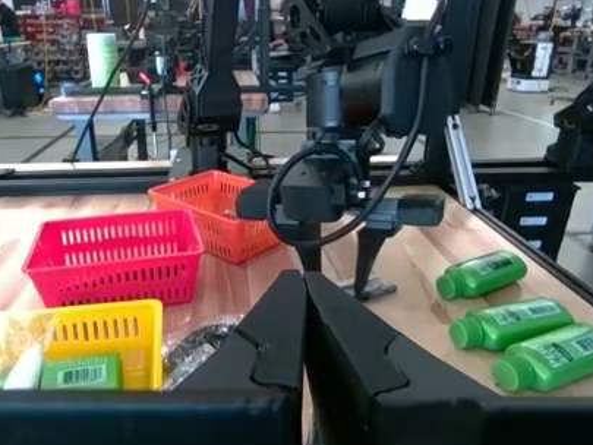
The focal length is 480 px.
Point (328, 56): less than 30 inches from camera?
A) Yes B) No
A

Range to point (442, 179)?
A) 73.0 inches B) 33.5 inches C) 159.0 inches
B

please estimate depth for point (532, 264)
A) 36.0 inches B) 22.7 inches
B

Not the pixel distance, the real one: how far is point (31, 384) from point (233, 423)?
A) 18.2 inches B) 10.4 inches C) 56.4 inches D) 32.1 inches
B

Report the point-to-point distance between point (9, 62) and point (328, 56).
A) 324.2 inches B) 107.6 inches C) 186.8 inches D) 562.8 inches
C

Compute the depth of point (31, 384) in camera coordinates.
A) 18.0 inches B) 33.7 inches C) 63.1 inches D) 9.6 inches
D

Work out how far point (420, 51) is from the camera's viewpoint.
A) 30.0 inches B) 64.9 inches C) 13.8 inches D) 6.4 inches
C

